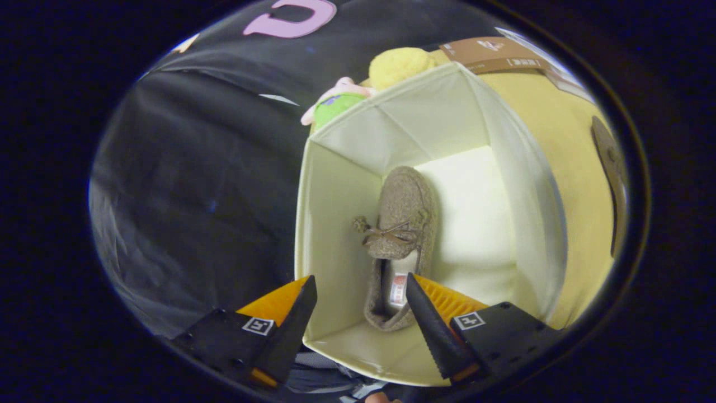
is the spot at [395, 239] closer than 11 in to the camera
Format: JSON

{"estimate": true}

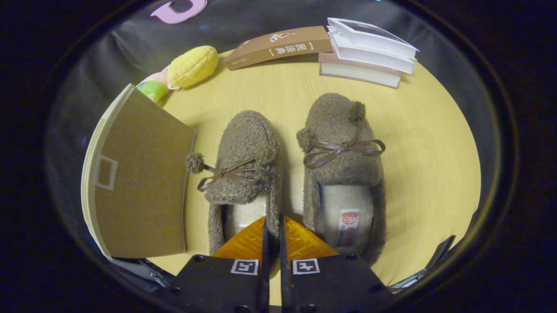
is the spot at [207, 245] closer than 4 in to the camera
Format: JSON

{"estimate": false}

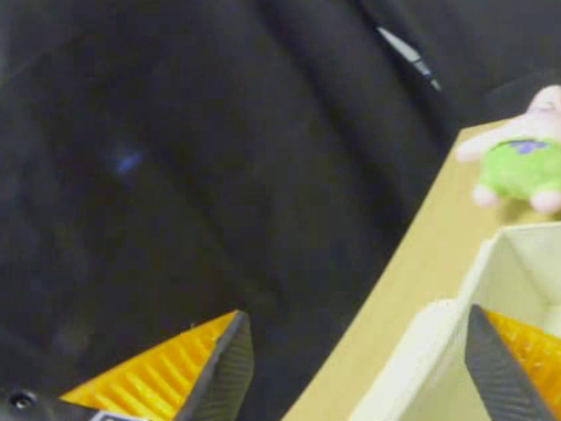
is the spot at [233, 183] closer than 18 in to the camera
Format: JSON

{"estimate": false}

